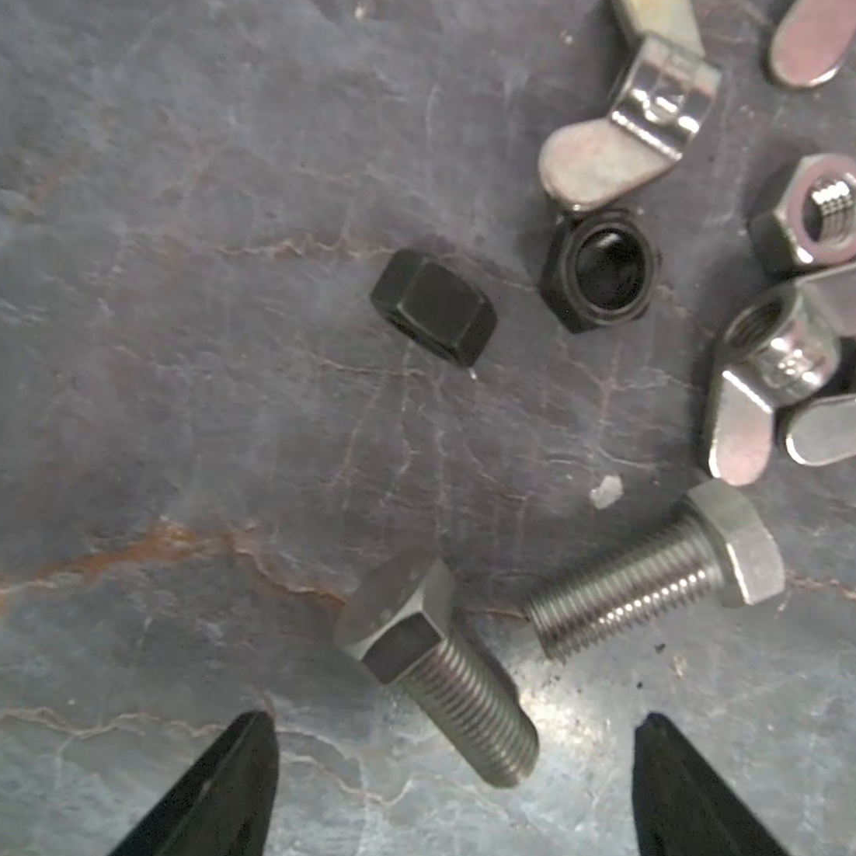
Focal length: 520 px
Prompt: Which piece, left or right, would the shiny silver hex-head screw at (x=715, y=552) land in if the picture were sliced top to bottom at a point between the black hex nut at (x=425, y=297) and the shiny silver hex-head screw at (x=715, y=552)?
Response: right

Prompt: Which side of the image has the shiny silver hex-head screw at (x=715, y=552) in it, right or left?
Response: right

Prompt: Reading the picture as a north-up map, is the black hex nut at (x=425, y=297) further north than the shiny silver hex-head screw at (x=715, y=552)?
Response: yes

